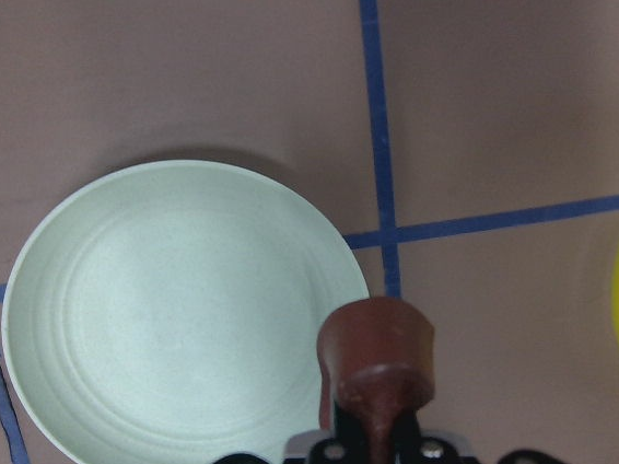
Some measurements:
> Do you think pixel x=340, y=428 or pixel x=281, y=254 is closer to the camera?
pixel x=340, y=428
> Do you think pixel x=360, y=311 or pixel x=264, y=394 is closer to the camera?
pixel x=360, y=311
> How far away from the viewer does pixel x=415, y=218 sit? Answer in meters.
roughly 0.301 meters
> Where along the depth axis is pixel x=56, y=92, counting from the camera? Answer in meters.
roughly 0.272 meters
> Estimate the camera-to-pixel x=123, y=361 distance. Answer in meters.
roughly 0.306 meters
